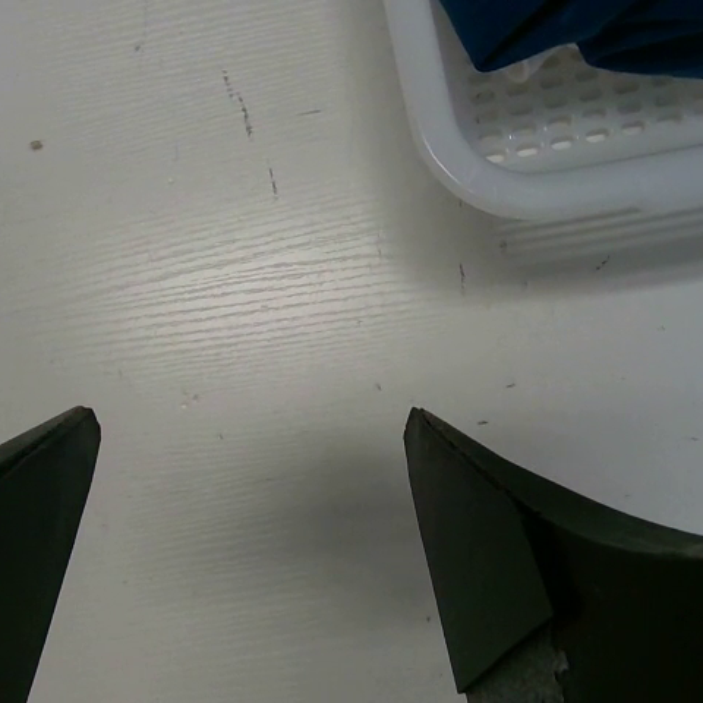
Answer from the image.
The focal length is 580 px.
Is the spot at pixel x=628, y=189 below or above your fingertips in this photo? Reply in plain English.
In the photo, the spot at pixel x=628, y=189 is above the fingertips.
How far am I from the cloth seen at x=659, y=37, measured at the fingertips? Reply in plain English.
Around 0.216 m, I'd say.
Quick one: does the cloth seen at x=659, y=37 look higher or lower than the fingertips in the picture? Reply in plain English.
The cloth seen at x=659, y=37 is higher in the picture.
